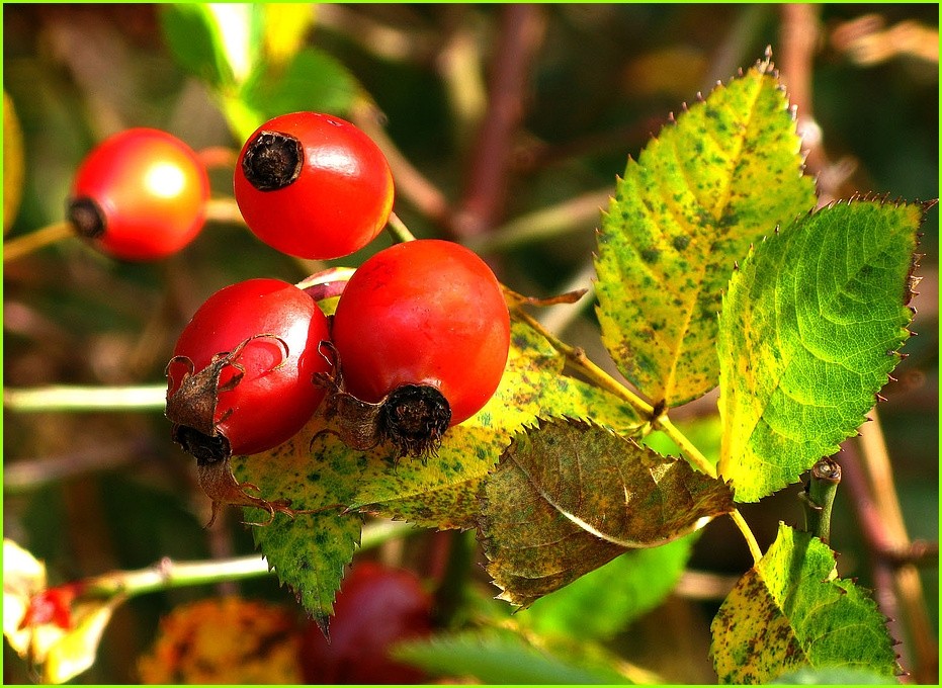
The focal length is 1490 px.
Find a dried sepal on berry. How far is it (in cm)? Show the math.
Location: (207, 432)
Endpoints: (187, 357), (248, 523)
Apparent size = √((248 − 187)² + (523 − 357)²) = 177 px
Physical size ≈ 1.4 cm
Depth = focal length × physical size ÷ apparent size = 1490 × 1.4 ÷ 177 = 11.8 cm
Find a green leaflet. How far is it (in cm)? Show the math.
Location: (406, 478)
Endpoints: (257, 544), (582, 383)
Apparent size = √((582 − 257)² + (544 − 383)²) = 363 px
Physical size ≈ 3.1 cm
Depth = focal length × physical size ÷ apparent size = 1490 × 3.1 ÷ 363 = 12.7 cm
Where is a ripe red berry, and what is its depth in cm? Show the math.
Location: (244, 378)
Endpoints: (213, 516), (276, 279)
Apparent size = √((276 − 213)² + (516 − 279)²) = 245 px
Physical size ≈ 2.0 cm
Depth = focal length × physical size ÷ apparent size = 1490 × 2.0 ÷ 245 = 12.2 cm
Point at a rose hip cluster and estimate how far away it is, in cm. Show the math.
Location: (349, 355)
Endpoints: (261, 507), (386, 161)
Apparent size = √((386 − 261)² + (507 − 161)²) = 368 px
Physical size ≈ 3.0 cm
Depth = focal length × physical size ÷ apparent size = 1490 × 3.0 ÷ 368 = 12.1 cm
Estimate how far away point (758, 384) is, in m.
0.12
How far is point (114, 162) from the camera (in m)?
0.18
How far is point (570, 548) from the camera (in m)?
0.12
